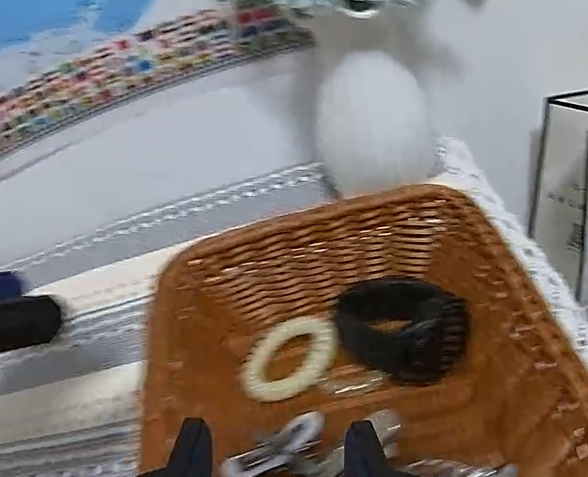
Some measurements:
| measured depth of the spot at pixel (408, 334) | 217 millimetres |
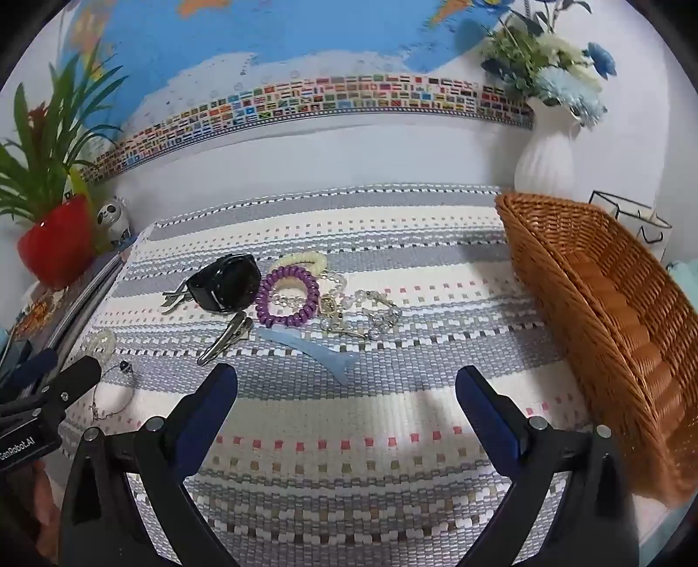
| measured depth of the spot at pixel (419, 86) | 283 millimetres |
